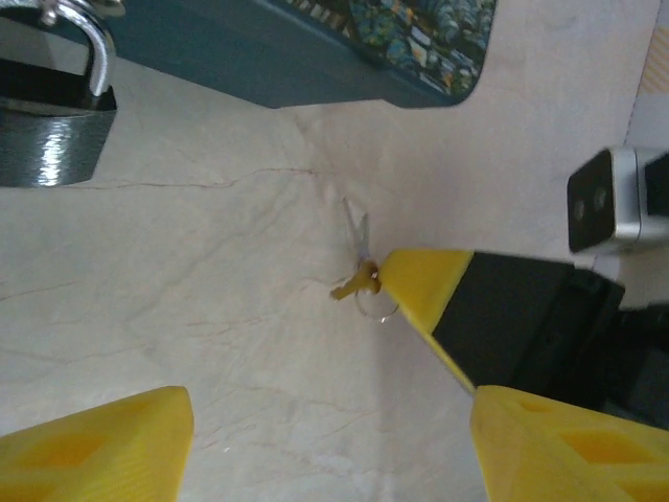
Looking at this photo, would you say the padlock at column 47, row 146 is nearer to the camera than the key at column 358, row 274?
yes

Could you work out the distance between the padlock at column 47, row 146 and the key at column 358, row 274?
139 millimeters

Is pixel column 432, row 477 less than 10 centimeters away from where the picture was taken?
no

